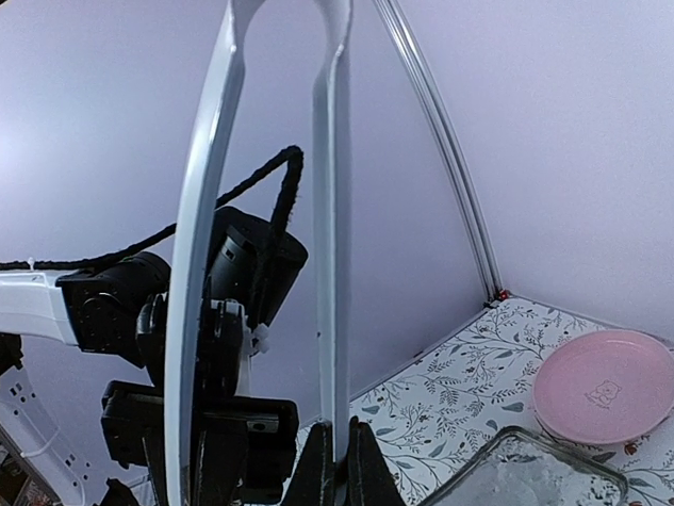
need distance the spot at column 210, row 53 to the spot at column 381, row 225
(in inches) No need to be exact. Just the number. 16
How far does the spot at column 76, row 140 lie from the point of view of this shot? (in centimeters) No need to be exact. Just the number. 45
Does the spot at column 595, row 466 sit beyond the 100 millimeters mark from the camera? Yes
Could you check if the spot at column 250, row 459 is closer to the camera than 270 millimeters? Yes
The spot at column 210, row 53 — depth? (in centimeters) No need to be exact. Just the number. 50
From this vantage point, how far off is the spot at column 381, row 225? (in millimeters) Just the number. 641
